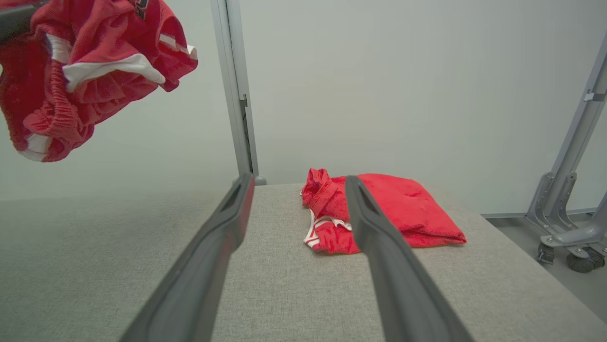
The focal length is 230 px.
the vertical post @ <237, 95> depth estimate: 63.9 cm
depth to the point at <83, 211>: 38.8 cm
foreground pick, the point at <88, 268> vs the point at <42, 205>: The point at <88, 268>
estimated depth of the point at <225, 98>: 63.6 cm
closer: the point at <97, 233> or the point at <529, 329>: The point at <529, 329>
